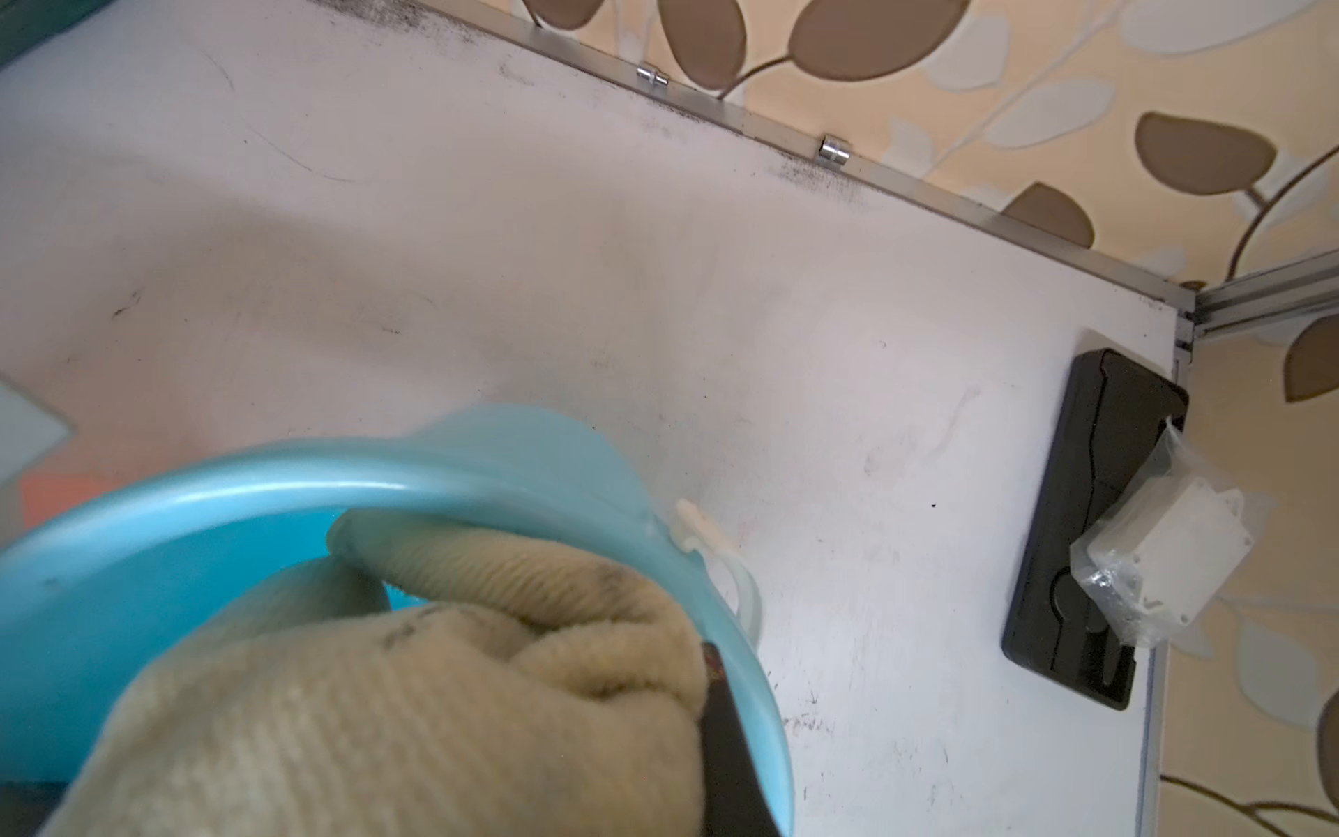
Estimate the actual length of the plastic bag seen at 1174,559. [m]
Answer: 0.126 m
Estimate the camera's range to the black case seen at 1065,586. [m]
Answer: 0.352 m
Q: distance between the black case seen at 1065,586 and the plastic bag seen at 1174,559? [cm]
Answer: 6.5 cm
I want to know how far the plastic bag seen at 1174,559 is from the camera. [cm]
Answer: 32.4 cm
